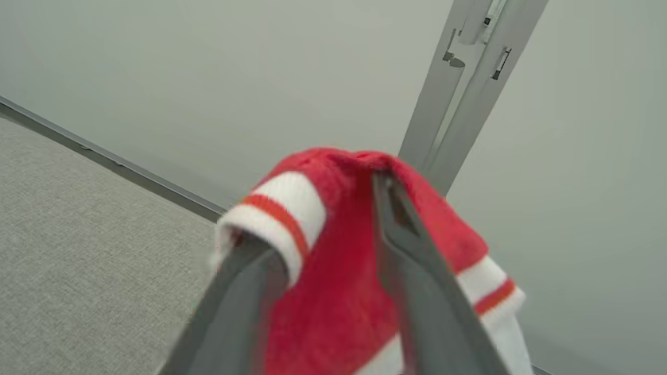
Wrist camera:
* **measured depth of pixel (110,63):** 24.6in
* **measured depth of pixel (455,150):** 18.8in
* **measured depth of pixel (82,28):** 24.0in
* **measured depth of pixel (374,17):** 16.7in
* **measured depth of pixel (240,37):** 19.9in
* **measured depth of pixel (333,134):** 20.9in
